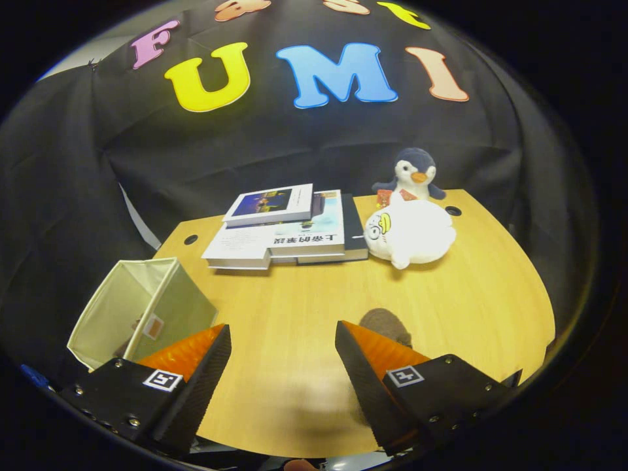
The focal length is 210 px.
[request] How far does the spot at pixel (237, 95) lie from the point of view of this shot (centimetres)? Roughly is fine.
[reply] 54 cm
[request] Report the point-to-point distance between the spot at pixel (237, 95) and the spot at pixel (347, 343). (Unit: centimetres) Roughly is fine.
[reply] 79 cm
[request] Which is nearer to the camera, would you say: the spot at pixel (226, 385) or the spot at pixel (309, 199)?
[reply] The spot at pixel (226, 385)
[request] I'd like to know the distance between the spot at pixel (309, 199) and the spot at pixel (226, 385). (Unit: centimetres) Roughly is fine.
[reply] 51 cm
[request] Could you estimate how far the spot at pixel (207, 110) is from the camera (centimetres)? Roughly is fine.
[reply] 56 cm
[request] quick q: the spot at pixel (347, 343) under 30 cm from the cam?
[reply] Yes
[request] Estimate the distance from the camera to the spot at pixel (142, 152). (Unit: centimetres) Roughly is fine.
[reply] 62 cm
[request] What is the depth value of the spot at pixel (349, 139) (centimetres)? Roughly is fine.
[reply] 65 cm
